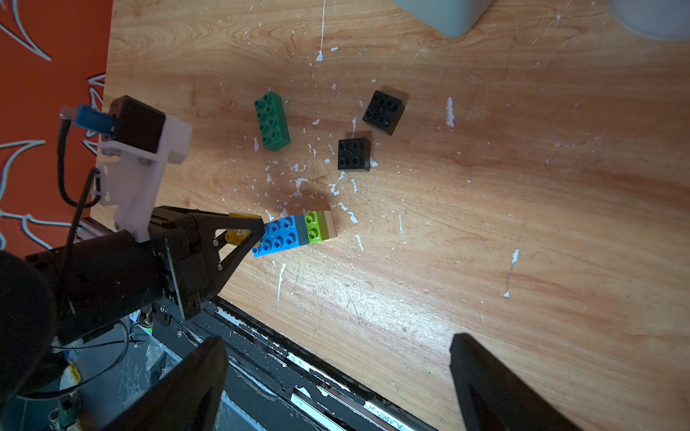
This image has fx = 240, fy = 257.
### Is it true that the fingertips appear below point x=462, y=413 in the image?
no

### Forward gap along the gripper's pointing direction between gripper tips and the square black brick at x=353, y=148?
20.0 centimeters

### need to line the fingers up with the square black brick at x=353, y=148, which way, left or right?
right

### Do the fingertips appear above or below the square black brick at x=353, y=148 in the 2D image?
below

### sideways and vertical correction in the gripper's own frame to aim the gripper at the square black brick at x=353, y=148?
right by 1.5 centimeters and up by 2.6 centimeters

